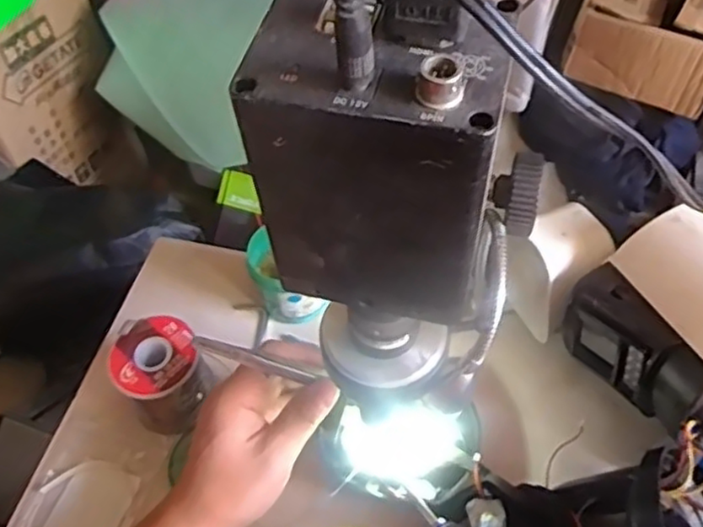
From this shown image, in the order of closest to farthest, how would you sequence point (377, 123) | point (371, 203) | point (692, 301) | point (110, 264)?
point (377, 123) < point (371, 203) < point (692, 301) < point (110, 264)

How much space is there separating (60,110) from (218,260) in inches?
23.06

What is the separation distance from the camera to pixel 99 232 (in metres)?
0.81

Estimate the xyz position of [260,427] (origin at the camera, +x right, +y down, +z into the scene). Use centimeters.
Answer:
(-5.6, 10.0, 41.2)

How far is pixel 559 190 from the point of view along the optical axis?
1.07 m

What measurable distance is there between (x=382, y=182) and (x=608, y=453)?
1.229 ft

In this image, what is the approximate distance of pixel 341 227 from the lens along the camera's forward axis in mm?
196

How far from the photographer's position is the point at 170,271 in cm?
59.2

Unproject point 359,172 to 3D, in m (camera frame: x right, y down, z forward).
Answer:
(0.002, -0.023, 0.171)

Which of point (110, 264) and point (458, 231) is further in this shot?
point (110, 264)

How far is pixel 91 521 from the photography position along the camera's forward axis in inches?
18.64

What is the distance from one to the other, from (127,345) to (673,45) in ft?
2.42

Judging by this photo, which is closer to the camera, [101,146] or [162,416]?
[162,416]

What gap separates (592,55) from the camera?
880mm

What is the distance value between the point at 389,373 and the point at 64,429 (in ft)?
1.11

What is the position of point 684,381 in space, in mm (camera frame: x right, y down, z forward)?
(197, 70, 398)

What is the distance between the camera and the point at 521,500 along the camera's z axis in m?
0.42

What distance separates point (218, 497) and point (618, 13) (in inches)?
31.22

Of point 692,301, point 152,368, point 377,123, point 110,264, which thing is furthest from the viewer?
point 110,264

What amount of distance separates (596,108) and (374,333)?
161mm

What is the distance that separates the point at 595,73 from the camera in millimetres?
888

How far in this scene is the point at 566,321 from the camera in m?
0.47

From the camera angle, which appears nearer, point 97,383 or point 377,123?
point 377,123
